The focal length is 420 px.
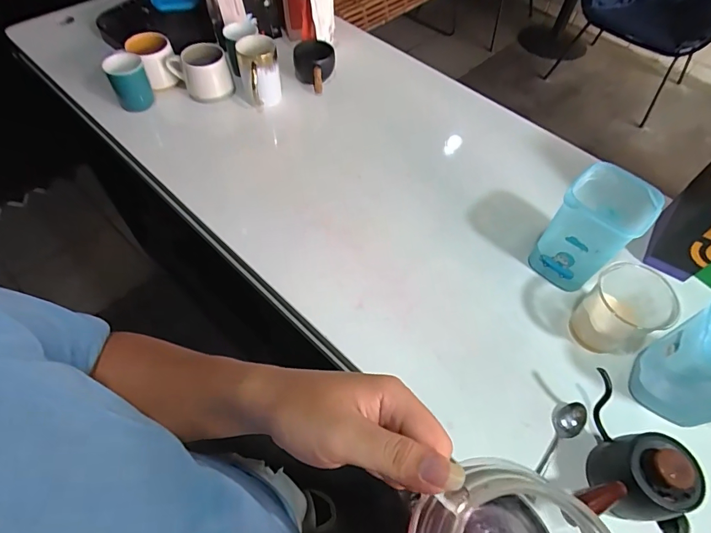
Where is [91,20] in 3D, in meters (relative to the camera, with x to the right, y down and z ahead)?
(-0.577, -0.538, 0.910)

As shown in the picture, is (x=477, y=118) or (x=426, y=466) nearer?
(x=426, y=466)

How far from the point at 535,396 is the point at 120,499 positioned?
1.570 ft

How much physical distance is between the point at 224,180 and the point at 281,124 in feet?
0.814

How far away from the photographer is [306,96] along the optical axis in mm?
850

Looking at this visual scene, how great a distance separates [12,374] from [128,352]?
0.500ft

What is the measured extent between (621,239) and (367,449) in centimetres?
43.1

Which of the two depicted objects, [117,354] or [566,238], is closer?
[117,354]

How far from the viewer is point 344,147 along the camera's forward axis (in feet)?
2.940

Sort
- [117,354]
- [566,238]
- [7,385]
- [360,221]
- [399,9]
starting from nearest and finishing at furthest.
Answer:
[7,385] → [117,354] → [566,238] → [360,221] → [399,9]

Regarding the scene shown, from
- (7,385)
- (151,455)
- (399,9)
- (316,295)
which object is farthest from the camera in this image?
(399,9)

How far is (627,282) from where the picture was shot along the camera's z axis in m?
0.534

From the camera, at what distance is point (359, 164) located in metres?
0.941

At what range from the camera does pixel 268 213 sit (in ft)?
3.565

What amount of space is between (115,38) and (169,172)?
284mm

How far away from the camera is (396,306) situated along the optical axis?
1165 millimetres

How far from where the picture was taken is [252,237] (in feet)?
3.737

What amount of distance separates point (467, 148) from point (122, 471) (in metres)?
0.829

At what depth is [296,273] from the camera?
1.198m

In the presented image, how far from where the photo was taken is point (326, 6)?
2.587ft

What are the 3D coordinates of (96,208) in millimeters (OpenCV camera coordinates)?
(-1143, -254, 1843)

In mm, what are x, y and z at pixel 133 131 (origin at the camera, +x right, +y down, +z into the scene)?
(-475, -290, 893)

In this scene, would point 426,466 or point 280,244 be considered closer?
point 426,466
